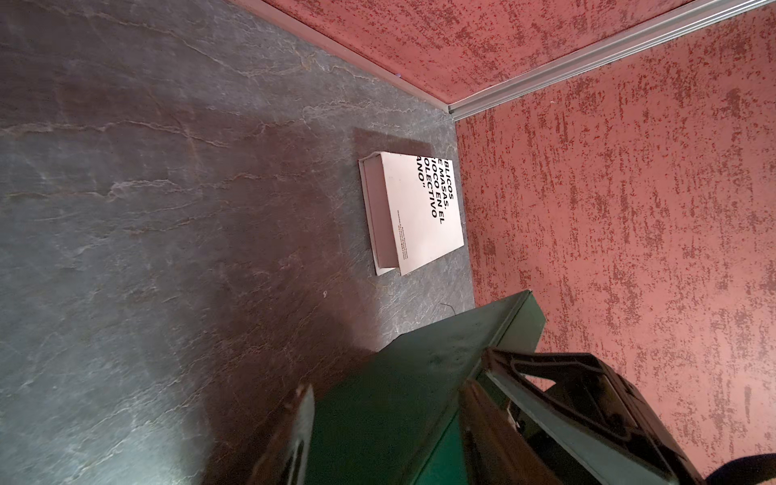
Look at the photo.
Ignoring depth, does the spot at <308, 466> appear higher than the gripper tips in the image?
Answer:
No.
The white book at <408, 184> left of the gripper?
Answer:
no
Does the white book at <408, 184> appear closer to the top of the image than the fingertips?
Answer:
Yes.
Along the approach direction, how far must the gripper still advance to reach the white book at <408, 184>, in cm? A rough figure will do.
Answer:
To be level with the white book at <408, 184>, the gripper must still advance 32 cm.
